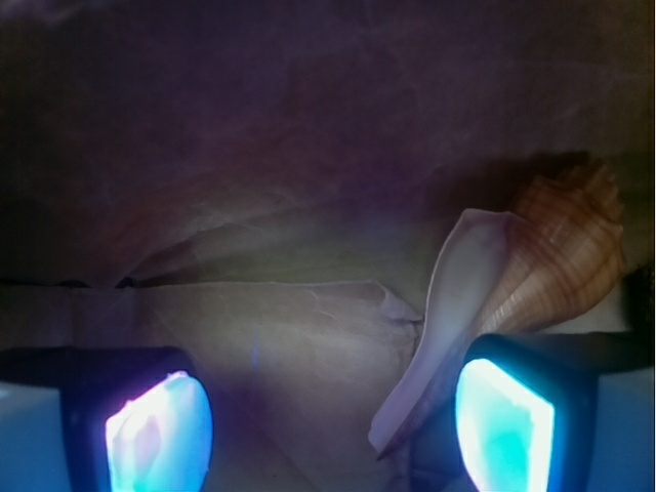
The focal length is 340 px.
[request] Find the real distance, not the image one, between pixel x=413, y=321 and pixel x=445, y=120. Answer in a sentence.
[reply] A straight line from pixel x=413, y=321 to pixel x=445, y=120 would be 5 cm long.
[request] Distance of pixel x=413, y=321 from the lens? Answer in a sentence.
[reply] Pixel x=413, y=321 is at a depth of 9 cm.
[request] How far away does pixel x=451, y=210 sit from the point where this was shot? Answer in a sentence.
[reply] The range from the camera to pixel x=451, y=210 is 9 cm.
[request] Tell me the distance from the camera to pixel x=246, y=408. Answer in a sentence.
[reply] Along the camera's viewing axis, pixel x=246, y=408 is 10 cm out.
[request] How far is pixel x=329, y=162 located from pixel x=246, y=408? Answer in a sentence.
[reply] The Euclidean distance from pixel x=329, y=162 to pixel x=246, y=408 measures 7 cm.
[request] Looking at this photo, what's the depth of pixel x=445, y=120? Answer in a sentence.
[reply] The distance between the camera and pixel x=445, y=120 comes out to 8 cm.
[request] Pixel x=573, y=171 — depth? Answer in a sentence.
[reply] From the look of it, pixel x=573, y=171 is 7 cm from the camera.
